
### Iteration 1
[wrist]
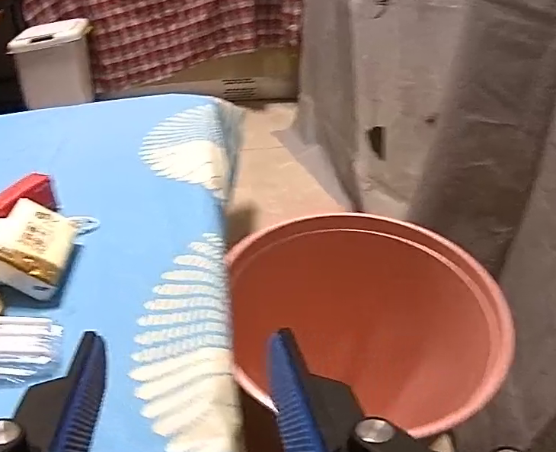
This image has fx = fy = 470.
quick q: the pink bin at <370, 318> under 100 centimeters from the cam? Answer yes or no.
Yes.

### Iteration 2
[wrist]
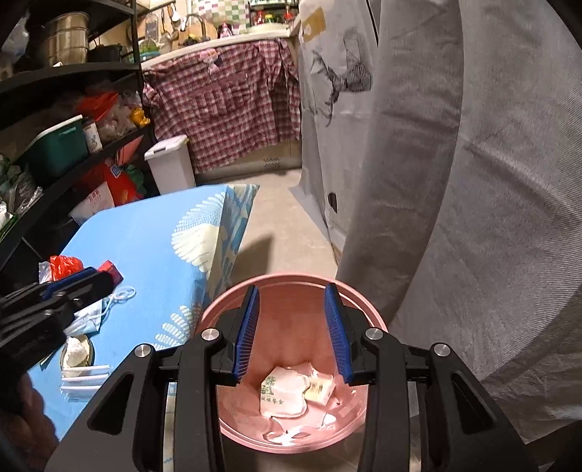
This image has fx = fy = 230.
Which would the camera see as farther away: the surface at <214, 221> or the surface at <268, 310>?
The surface at <214, 221>.
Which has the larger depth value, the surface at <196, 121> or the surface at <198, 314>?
The surface at <196, 121>.
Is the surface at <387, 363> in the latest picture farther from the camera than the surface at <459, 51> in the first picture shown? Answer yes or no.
No.

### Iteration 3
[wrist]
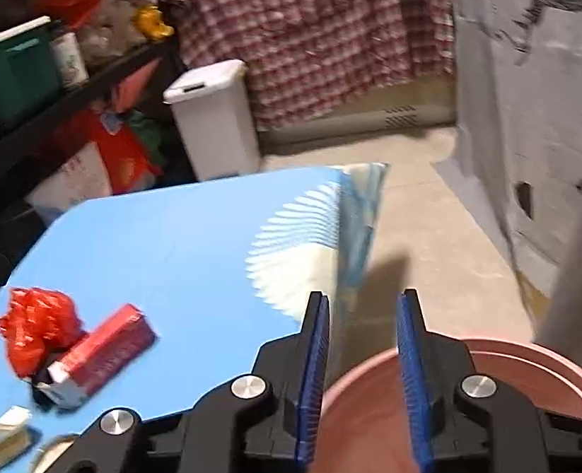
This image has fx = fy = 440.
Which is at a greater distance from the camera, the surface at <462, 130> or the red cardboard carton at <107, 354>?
The surface at <462, 130>.
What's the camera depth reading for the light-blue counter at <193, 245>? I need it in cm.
50.7 centimeters.
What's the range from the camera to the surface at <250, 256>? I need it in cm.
46.1 centimeters.
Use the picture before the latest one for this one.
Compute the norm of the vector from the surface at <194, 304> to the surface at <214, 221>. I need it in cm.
18.7 centimeters.
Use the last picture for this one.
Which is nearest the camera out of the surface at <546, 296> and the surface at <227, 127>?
The surface at <546, 296>.
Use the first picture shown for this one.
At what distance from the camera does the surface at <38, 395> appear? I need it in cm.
8.1 centimeters.
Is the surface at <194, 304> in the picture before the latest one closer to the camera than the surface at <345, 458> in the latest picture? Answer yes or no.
Yes.
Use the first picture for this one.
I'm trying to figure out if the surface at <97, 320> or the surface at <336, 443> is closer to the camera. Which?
The surface at <336, 443>.
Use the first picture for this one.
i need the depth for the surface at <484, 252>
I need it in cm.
47.9 centimeters.
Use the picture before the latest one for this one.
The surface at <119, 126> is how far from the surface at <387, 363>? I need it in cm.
128.7 centimeters.
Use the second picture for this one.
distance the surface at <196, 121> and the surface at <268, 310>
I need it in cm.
110.2 centimeters.
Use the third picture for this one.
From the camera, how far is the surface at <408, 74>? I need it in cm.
114.5 centimeters.
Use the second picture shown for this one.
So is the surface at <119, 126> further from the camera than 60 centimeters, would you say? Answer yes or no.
Yes.
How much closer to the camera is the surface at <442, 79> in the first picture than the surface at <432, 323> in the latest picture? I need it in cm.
17.2 centimeters.
